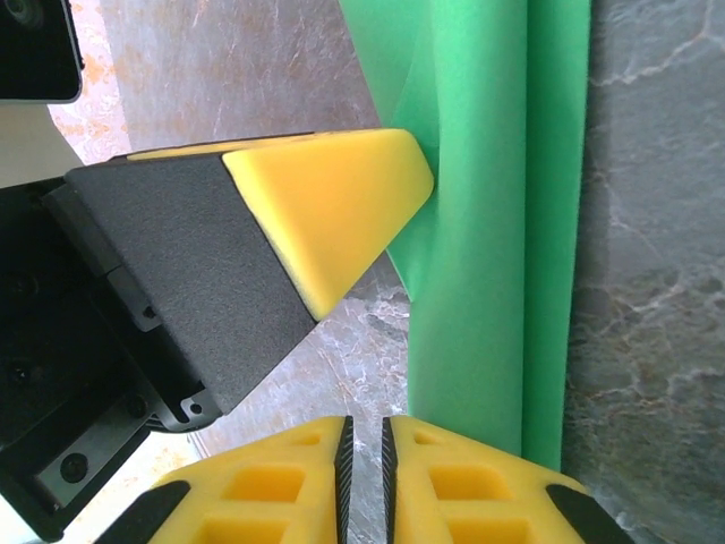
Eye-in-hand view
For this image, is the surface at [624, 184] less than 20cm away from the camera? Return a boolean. True
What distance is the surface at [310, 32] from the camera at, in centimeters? 13.5cm.
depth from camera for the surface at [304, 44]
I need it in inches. 5.5in.
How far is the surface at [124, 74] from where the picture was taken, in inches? 17.9in.
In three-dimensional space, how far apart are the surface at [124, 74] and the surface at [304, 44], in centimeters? 41.2cm.
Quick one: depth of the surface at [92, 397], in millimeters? 98mm.
